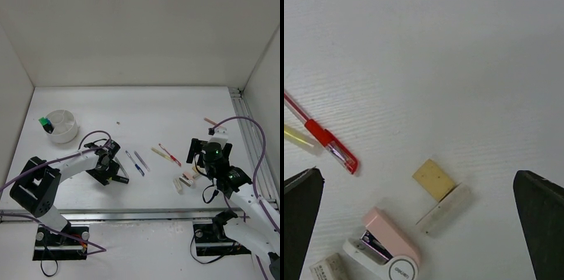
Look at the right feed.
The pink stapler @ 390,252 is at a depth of 26.0 cm.
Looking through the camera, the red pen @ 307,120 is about 29.6 cm away.
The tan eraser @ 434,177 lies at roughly 27.9 cm from the camera.
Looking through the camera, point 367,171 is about 29.3 cm away.
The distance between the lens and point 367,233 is 26.8 cm.
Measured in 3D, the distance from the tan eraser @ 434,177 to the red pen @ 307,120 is 12.8 cm.
